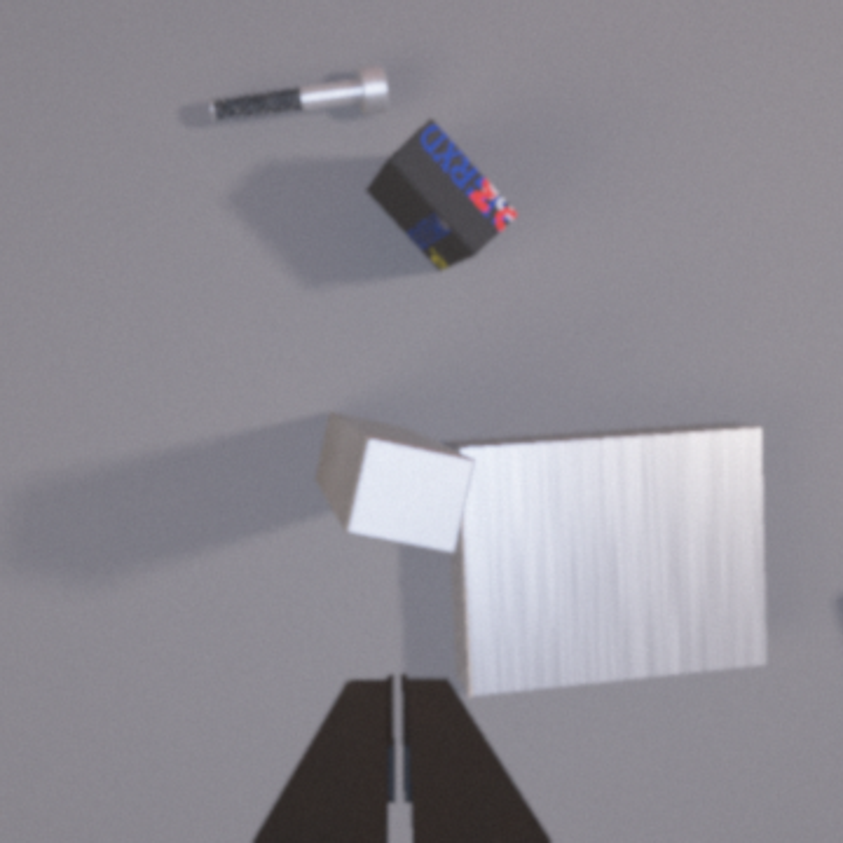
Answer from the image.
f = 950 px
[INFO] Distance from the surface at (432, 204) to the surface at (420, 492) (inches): 3.5
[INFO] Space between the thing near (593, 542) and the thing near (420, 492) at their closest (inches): 0.6
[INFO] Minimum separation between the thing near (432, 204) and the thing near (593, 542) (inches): 2.3
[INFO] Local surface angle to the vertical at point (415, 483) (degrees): 90
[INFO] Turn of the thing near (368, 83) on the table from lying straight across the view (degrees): 9
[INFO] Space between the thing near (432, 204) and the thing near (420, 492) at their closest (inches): 2.1
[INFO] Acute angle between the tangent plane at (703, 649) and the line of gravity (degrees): 90
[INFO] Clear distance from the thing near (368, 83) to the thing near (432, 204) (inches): 0.5
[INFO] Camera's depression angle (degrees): 79
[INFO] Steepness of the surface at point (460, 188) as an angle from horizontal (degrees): 0
